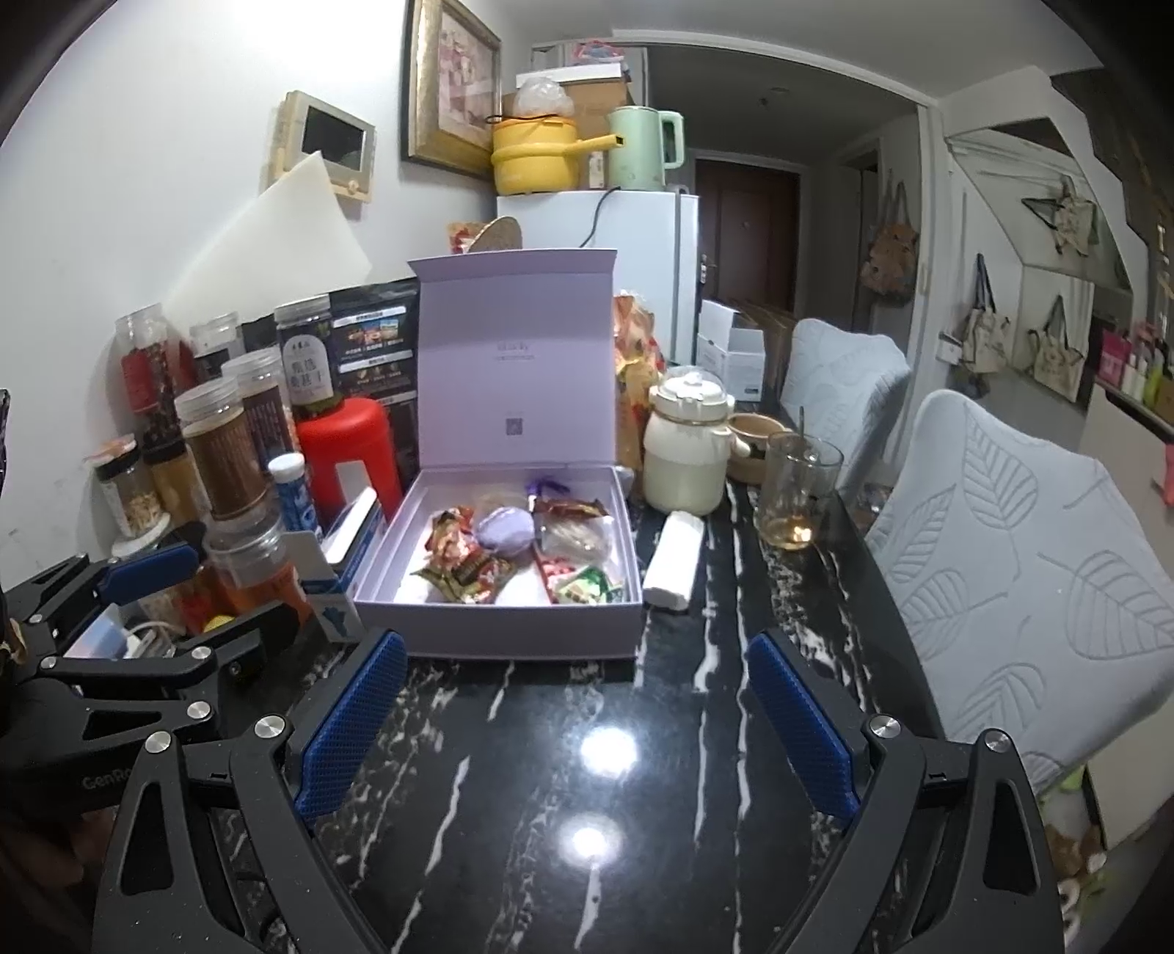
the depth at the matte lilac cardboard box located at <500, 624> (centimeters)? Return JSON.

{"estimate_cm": 31.9}

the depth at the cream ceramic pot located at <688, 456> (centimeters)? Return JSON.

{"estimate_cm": 45.9}

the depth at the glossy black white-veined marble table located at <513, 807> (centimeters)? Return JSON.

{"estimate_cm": 23.2}

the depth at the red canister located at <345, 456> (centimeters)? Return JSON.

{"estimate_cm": 38.2}

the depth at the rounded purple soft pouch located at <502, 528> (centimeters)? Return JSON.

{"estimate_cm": 42.3}

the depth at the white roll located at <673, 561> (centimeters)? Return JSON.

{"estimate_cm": 41.5}

